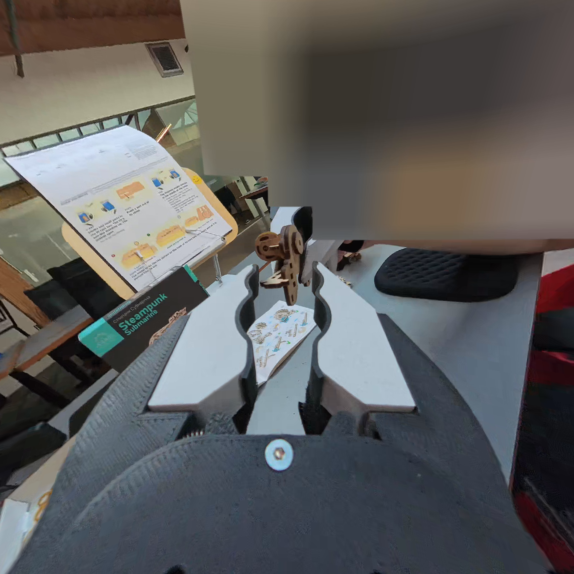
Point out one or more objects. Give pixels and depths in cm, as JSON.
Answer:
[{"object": "booklet", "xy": [279, 329], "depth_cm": 44.6}, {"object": "assembly", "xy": [290, 248], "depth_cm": 15.6}, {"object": "instruction sheet", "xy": [124, 201], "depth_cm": 55.2}]

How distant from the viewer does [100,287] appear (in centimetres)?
124.6

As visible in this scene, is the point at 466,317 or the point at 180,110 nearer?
the point at 466,317

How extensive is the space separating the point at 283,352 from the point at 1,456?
0.55m

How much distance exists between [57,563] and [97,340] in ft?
1.37

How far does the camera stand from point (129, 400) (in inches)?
2.55

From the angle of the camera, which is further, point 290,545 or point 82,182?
point 82,182

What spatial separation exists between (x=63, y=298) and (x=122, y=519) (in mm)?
2618

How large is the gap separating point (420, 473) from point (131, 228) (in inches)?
25.70

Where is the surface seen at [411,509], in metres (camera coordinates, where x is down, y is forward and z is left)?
(0.040, 0.043, -0.022)

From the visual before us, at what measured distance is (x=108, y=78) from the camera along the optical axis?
3346 mm

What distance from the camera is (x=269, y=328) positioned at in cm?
46.0

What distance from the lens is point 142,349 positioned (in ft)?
1.35

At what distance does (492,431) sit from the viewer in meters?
0.20

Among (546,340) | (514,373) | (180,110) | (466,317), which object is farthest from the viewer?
(180,110)

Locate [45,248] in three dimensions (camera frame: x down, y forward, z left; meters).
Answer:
(-0.502, 3.121, 3.132)

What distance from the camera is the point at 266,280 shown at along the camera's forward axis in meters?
0.16

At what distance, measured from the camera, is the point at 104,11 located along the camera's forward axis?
312.7cm
